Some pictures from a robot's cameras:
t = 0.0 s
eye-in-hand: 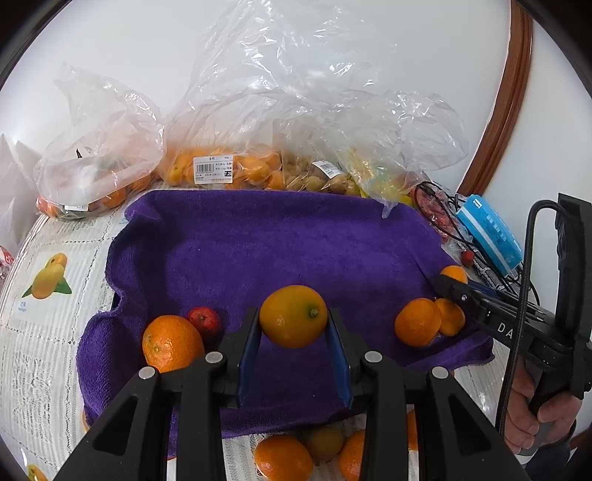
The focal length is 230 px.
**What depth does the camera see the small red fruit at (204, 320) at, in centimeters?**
14.0

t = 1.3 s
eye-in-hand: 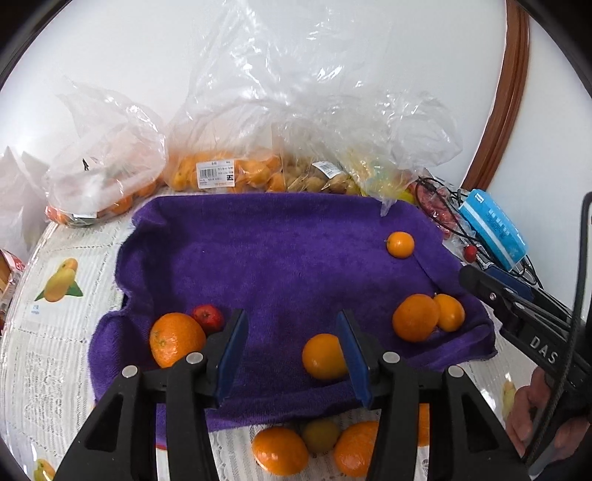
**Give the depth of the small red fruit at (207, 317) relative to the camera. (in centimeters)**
15.0

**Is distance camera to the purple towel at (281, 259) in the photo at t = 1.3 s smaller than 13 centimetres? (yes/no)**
no

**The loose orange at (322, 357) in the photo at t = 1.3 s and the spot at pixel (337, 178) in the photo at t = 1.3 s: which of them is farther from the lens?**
spot at pixel (337, 178) in the photo at t = 1.3 s

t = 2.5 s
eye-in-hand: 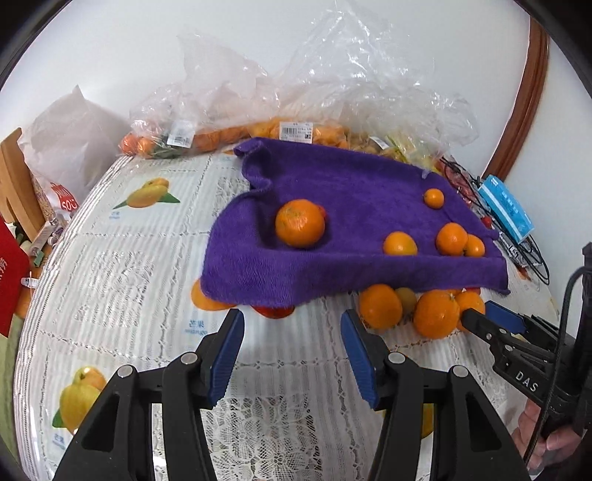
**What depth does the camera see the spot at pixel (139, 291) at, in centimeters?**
15.3

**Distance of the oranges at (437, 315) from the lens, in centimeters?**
14.9

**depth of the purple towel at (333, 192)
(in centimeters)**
27.4

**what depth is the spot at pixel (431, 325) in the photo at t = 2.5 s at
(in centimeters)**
15.1

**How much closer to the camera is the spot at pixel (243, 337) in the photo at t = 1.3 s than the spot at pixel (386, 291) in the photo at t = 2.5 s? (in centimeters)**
5.9

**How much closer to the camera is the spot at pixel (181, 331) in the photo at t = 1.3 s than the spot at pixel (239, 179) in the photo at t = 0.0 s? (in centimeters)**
14.6

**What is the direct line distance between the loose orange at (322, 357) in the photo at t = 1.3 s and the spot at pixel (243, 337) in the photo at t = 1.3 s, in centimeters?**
5.8

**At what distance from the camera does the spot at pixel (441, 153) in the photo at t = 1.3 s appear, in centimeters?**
17.6

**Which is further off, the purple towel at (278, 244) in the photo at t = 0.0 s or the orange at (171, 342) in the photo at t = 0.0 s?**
purple towel

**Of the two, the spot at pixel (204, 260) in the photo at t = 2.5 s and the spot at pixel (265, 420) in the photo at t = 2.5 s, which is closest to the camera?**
spot at pixel (265, 420) in the photo at t = 2.5 s

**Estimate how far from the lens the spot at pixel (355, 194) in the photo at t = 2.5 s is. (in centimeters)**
28.2

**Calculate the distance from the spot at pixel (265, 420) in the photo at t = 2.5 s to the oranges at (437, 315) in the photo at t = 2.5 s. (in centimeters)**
14.6

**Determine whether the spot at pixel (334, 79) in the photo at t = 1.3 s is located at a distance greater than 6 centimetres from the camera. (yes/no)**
yes

